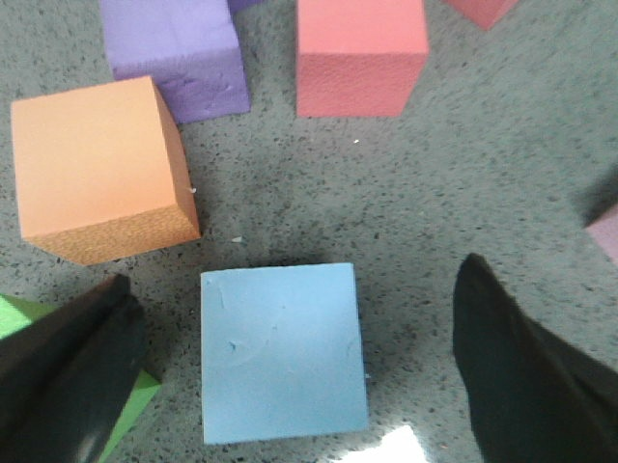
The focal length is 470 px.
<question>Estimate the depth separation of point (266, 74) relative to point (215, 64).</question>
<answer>6 cm</answer>
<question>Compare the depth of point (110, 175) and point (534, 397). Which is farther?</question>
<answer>point (110, 175)</answer>
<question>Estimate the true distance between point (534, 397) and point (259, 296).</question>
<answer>12 cm</answer>
